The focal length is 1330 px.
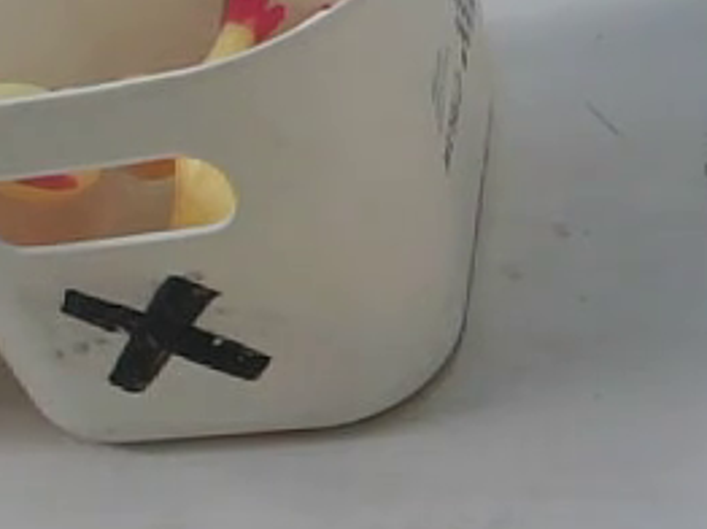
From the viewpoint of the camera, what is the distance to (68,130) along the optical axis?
1.130 feet

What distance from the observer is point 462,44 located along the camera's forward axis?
46.5cm

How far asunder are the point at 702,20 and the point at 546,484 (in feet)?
0.854

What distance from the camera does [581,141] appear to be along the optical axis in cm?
51.7

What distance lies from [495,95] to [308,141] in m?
0.227

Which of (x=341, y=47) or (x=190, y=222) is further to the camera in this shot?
(x=190, y=222)

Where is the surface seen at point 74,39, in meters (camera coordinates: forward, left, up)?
(0.533, 0.111, 0.089)

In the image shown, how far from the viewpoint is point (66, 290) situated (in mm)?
391

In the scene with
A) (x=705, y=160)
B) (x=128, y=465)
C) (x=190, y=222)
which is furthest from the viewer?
(x=705, y=160)

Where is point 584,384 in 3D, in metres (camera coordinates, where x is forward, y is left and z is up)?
(0.413, -0.072, -0.038)

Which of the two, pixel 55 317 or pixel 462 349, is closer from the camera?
pixel 55 317

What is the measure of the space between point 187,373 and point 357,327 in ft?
0.184

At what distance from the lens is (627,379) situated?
16.15 inches

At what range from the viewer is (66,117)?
34.1 centimetres

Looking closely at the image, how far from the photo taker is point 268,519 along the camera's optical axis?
403mm

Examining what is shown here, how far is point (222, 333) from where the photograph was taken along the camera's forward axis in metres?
0.394

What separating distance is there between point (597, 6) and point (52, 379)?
0.307 metres

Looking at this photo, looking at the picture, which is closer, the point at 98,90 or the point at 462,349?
the point at 98,90

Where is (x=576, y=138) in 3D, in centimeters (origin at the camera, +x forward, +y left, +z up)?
(51.9, -8.7, 4.9)

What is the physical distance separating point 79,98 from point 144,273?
6.3cm

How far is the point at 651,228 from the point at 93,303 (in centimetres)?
19.6

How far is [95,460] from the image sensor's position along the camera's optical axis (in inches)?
17.49

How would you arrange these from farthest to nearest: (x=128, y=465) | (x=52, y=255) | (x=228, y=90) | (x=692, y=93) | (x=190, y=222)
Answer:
1. (x=692, y=93)
2. (x=128, y=465)
3. (x=190, y=222)
4. (x=52, y=255)
5. (x=228, y=90)
